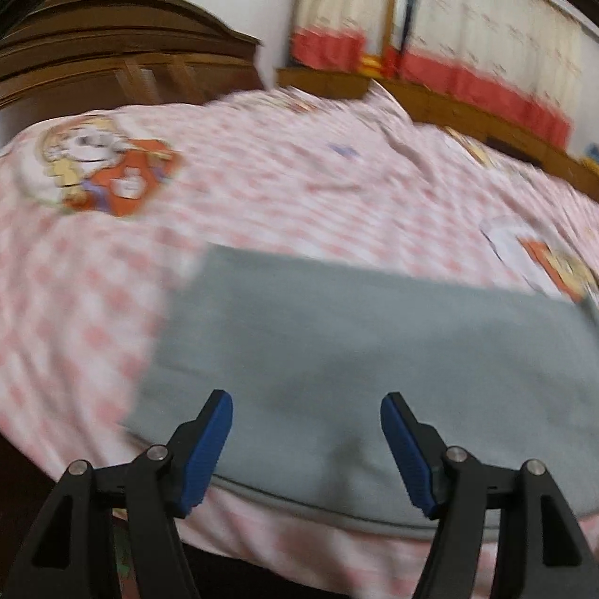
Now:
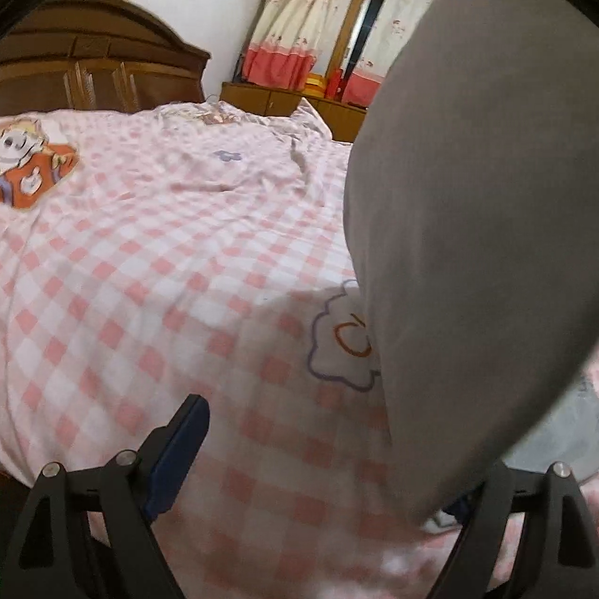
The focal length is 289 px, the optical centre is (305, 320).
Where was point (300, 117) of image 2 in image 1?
[375, 100]
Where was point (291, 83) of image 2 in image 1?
[347, 65]
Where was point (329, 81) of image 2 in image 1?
[384, 60]
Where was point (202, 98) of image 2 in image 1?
[262, 86]
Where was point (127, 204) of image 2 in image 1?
[272, 209]
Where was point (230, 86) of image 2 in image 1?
[286, 71]
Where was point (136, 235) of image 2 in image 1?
[320, 254]
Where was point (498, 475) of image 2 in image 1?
on the gripper
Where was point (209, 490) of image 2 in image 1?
hidden
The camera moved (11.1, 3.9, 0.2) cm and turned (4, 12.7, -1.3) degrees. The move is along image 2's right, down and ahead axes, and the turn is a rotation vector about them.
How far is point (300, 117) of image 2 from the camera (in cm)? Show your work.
Same point in image 1: (375, 100)
Lens distortion: too large to triangulate
Estimated depth ≈ 94.8 cm
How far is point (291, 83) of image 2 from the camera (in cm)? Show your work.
Same point in image 1: (347, 65)
Lens distortion: too large to triangulate
Estimated depth ≈ 170.1 cm
